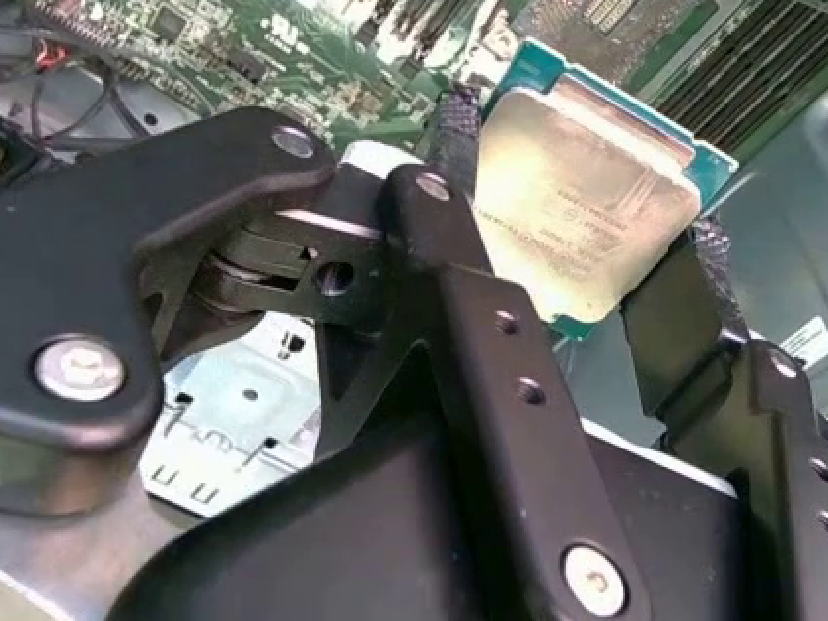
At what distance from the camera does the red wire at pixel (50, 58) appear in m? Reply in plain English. It's roughly 0.309m from the lens.
